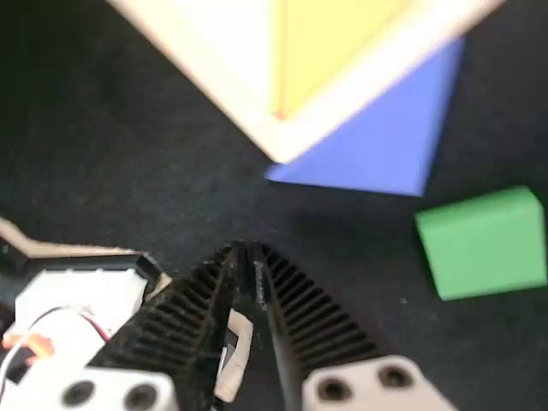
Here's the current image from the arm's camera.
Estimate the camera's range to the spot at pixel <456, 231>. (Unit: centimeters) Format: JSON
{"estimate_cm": 13.1}

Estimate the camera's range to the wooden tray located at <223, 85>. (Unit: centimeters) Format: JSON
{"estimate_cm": 11.6}

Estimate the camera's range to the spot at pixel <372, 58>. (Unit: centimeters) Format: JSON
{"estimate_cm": 10.7}

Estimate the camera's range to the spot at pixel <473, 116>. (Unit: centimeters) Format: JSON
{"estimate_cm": 12.1}

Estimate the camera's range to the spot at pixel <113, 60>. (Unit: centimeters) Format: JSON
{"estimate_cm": 12.2}

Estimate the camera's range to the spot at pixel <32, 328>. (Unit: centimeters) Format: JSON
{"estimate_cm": 17.0}

